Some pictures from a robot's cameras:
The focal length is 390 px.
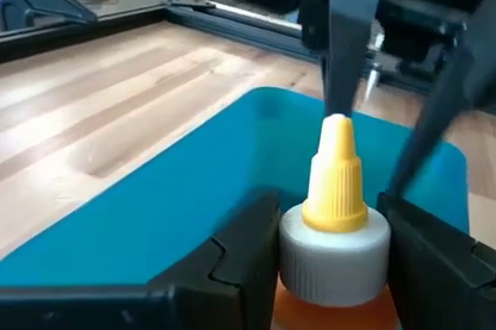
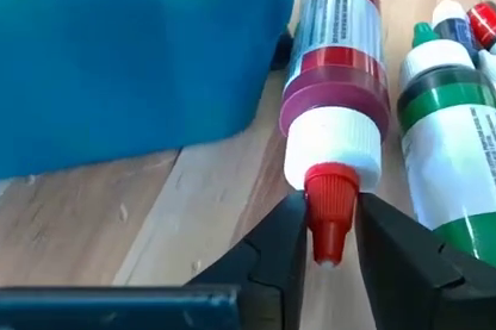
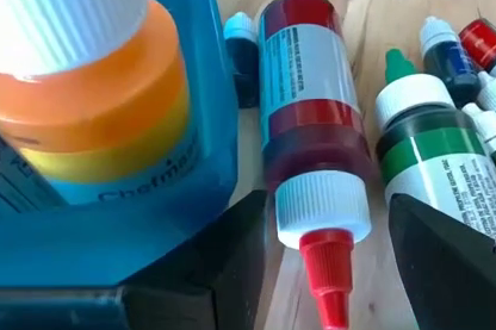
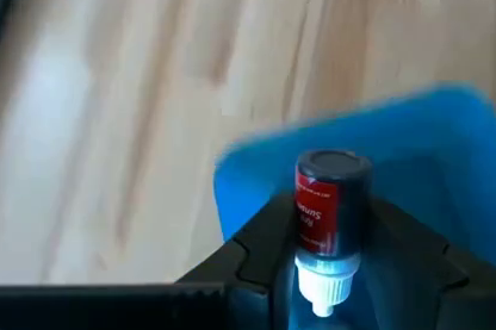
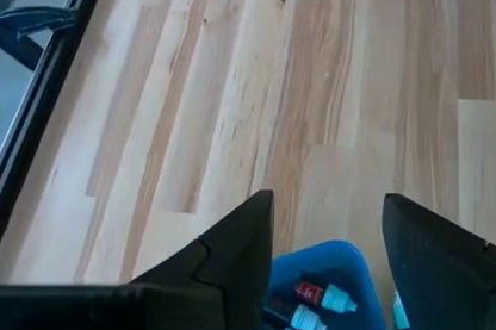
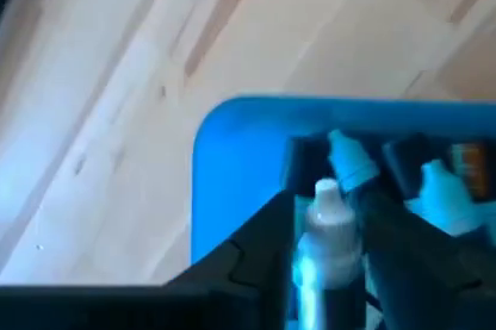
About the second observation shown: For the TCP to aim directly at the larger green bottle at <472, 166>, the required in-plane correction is 4.2cm to the right and 0.9cm up.
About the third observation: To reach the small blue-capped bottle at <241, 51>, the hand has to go left.
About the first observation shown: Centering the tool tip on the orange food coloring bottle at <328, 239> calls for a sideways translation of 0.4cm to the left.
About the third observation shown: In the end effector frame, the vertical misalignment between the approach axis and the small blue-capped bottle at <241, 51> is 3.6cm up.
